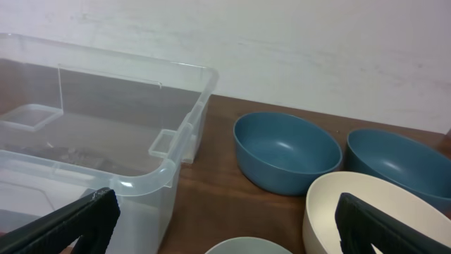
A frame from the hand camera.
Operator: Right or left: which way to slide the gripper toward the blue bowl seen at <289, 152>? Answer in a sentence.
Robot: The blue bowl seen at <289, 152> is positioned to the gripper's right.
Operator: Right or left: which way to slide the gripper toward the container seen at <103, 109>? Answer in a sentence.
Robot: The container seen at <103, 109> is positioned to the gripper's left.
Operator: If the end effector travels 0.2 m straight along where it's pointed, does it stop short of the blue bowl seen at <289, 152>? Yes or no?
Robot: Yes.
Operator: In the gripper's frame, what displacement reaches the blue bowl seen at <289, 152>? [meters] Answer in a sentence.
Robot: Using the gripper's own axes, the move from the fingertips to the blue bowl seen at <289, 152> is 0.118 m to the right, 0.144 m down and 0.288 m forward.
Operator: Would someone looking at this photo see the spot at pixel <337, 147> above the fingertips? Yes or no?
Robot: Yes.
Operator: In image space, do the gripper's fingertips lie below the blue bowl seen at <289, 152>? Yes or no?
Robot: Yes.
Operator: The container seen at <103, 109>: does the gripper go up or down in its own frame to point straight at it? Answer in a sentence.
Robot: In the gripper frame, the vertical direction toward the container seen at <103, 109> is down.
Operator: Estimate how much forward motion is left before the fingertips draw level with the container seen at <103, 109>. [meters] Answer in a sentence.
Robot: Counting only the direction the gripper points, the container seen at <103, 109> is ahead of the jaw tips by 0.332 m.
